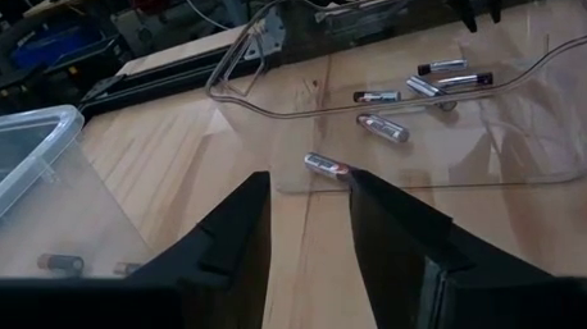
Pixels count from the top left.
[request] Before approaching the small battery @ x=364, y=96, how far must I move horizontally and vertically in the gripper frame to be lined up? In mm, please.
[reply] right 83 millimetres; down 61 millimetres
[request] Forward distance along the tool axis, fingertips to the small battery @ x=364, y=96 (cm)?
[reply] around 29.0 centimetres
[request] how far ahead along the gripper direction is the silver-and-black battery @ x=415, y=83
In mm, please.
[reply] around 265 millimetres
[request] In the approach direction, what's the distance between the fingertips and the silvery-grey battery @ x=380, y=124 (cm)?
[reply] around 23.7 centimetres
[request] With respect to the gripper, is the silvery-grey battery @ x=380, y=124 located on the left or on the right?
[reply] right
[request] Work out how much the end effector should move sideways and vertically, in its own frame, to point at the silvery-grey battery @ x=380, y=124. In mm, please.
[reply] right 86 millimetres; down 70 millimetres
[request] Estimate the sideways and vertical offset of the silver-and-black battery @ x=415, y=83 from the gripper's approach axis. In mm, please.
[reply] right 123 millimetres; down 41 millimetres
